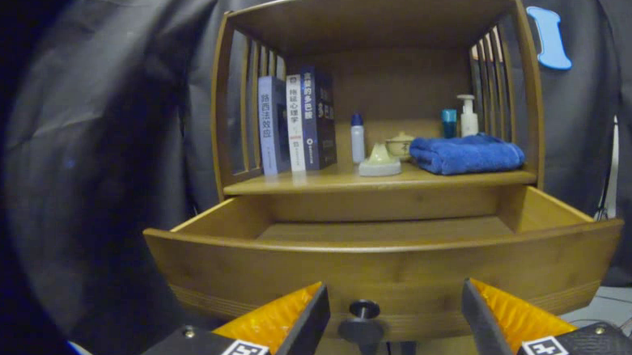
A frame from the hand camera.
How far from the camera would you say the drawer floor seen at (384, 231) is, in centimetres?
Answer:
It's 46.2 centimetres away.
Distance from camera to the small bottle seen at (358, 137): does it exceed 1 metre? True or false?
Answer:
false
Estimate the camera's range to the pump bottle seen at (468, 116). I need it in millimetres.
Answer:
Roughly 556 millimetres.
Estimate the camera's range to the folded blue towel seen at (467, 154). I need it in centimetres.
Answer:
Its depth is about 36.7 centimetres.
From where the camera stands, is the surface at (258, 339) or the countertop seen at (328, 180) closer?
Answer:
I'd say the surface at (258, 339).
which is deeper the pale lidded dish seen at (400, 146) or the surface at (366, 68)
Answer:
I think the surface at (366, 68).
